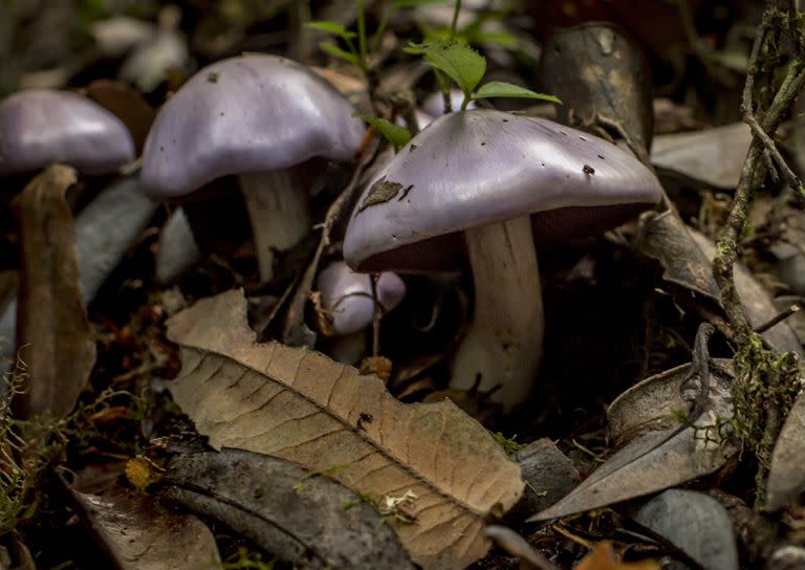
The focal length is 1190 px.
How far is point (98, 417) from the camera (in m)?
0.28
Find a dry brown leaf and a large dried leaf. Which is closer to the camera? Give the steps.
Dry brown leaf: pixel (50, 299), depth ≈ 30.3 cm
Large dried leaf: pixel (344, 430), depth ≈ 23.4 cm
Comparison: 23.4 < 30.3
Answer: large dried leaf
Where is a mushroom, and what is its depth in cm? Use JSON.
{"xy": [495, 222], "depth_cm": 26.1}
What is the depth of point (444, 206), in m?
0.23
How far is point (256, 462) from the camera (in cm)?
23.2
